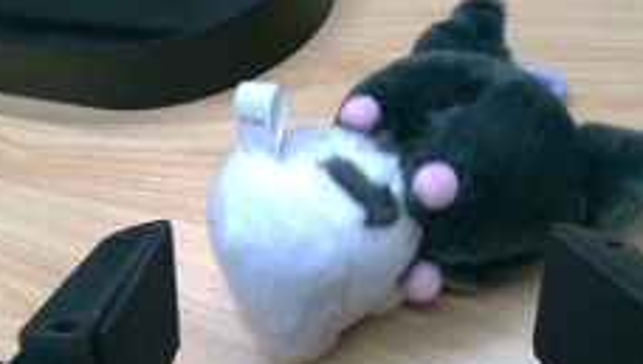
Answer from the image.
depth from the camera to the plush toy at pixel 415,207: 0.147 metres
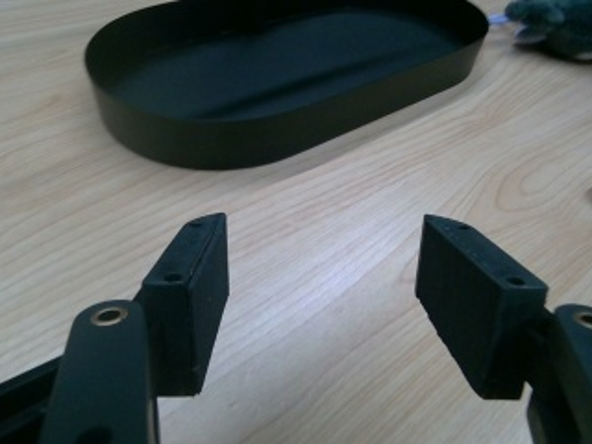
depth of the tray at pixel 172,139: 0.195 metres
